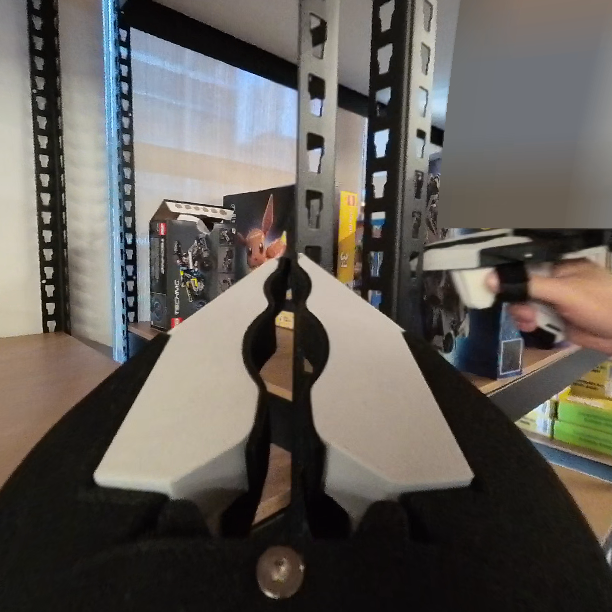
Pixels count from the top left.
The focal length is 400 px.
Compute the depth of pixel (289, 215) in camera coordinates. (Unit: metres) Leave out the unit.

0.727

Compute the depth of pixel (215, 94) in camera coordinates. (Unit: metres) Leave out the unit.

0.842

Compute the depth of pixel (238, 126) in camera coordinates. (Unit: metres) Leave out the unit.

0.901

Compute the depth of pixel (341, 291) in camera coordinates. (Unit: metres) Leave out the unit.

0.111

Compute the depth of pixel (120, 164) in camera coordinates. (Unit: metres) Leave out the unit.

0.703

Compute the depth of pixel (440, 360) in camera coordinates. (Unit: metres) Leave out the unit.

0.090

